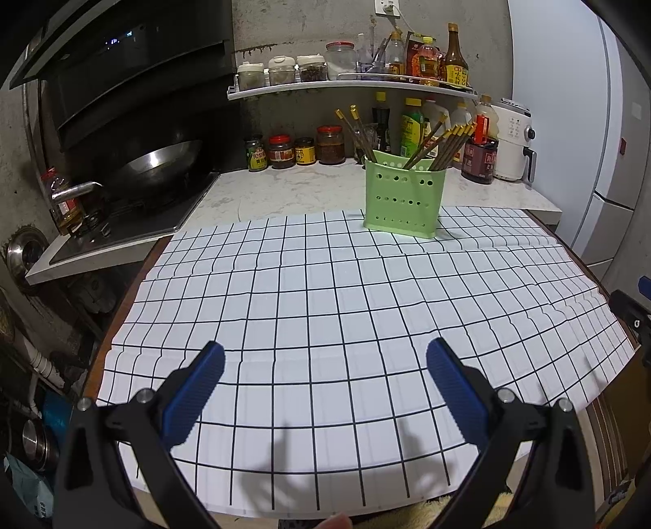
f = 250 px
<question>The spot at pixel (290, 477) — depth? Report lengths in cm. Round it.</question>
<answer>17 cm</answer>
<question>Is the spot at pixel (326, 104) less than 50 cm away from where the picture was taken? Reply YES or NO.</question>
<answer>NO</answer>
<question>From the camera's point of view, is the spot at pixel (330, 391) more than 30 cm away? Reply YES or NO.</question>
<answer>NO</answer>
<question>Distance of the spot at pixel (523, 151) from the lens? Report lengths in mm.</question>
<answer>602 mm</answer>
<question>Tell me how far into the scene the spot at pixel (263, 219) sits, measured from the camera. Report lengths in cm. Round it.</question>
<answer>52 cm</answer>
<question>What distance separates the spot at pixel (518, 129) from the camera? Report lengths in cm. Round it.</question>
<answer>55 cm</answer>
